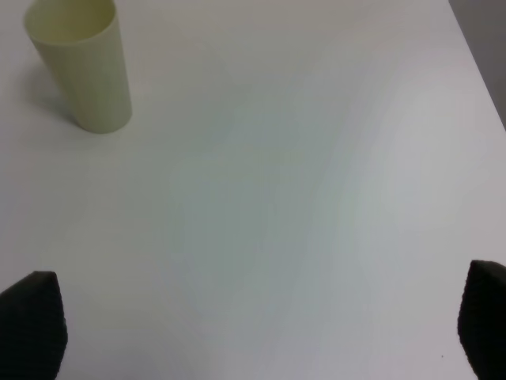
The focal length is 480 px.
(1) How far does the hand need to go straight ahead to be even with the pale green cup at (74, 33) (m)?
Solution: That'd be 0.356 meters.
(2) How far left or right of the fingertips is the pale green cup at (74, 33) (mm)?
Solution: Roughly 151 millimeters to the left for the pale green cup at (74, 33).
